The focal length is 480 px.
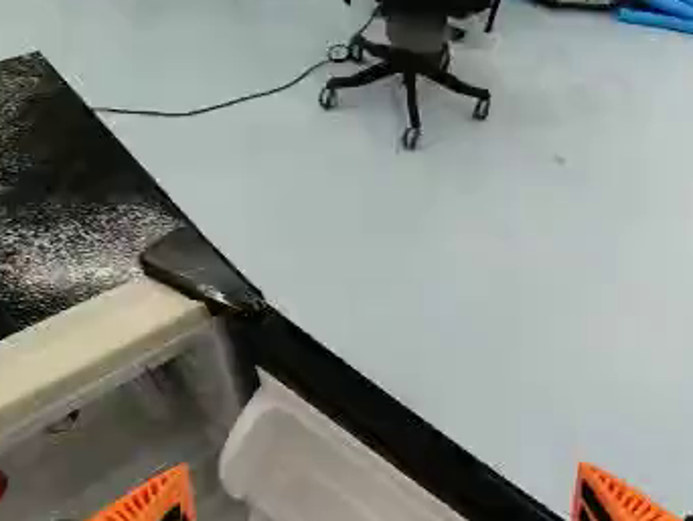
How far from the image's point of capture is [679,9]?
2681 mm

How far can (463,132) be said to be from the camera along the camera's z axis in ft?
6.607

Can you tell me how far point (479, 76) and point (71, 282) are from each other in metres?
2.252

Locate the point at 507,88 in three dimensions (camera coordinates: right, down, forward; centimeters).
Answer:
(70.3, -72.3, 226.3)

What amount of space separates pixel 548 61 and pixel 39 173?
8.138 ft

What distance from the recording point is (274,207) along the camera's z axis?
166.0 cm

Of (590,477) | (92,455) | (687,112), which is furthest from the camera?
(687,112)

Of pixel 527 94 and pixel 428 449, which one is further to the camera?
pixel 527 94

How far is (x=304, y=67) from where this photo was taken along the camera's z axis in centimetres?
228.0

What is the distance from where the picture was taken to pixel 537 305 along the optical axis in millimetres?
1429

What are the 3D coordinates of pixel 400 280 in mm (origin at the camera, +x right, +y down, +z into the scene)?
(164, 65, 1472)

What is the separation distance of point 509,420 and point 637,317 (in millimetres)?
580

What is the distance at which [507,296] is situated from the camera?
1.447 meters

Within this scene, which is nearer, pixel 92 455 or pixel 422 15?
pixel 92 455

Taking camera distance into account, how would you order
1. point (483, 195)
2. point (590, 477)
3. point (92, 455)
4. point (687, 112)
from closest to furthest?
point (590, 477) < point (92, 455) < point (483, 195) < point (687, 112)

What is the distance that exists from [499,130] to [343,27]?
3.160 ft

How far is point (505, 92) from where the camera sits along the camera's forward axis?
2.240 m

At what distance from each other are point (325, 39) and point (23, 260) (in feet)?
7.518

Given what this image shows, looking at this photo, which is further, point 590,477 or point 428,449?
point 428,449

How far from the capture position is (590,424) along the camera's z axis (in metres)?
1.158

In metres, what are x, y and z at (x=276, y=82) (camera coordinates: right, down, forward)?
(-0.274, -0.695, 2.189)

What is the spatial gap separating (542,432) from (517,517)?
0.995 m

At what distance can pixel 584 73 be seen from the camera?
7.860 ft
